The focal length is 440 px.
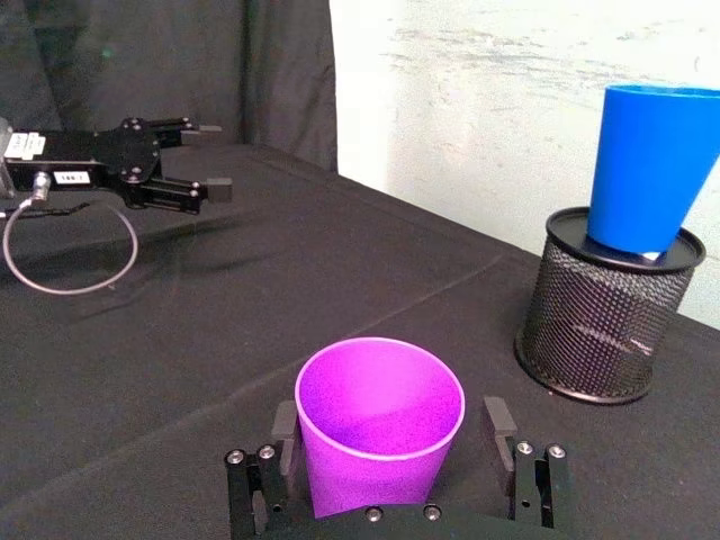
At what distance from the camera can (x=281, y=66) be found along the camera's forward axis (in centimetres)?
85.4

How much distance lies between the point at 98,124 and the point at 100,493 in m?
0.661

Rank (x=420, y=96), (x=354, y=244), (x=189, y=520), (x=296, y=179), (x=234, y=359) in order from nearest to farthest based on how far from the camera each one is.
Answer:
(x=189, y=520)
(x=234, y=359)
(x=354, y=244)
(x=296, y=179)
(x=420, y=96)

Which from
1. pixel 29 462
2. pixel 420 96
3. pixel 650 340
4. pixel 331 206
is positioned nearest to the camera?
pixel 29 462

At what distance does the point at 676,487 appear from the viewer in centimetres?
22.6

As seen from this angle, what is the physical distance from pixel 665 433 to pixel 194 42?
2.659 feet

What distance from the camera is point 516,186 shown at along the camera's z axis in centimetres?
76.0

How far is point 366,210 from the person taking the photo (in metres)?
0.555

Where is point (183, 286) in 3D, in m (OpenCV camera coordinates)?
(-0.155, 0.014, 0.391)

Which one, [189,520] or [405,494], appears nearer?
[405,494]

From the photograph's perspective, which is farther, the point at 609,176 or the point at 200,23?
the point at 200,23

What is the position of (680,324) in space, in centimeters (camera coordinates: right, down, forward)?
(25.5, 4.3, 34.9)

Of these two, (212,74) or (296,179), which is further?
(212,74)

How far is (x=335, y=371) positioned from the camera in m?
0.193

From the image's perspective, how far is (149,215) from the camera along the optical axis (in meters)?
0.530

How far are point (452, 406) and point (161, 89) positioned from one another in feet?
2.486

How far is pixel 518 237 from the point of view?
793 mm

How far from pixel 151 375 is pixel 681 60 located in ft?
2.158

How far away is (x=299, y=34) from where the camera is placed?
2.750 ft

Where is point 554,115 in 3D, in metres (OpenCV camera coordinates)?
(0.297, -0.237, 0.670)

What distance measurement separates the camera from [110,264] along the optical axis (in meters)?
0.418

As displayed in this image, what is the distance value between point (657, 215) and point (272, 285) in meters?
0.288

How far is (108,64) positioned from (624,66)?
74.5 cm
